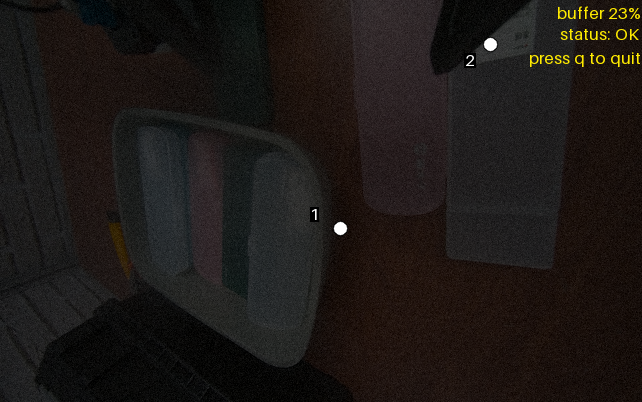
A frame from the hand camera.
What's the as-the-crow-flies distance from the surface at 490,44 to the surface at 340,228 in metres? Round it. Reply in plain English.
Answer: Between the surface at 490,44 and the surface at 340,228, the distance is 0.20 m.
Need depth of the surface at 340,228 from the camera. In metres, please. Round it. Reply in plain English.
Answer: The camera sees the surface at 340,228 at a depth of 0.26 m.
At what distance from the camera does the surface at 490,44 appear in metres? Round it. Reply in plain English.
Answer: The surface at 490,44 has a depth from the camera of 0.16 m.
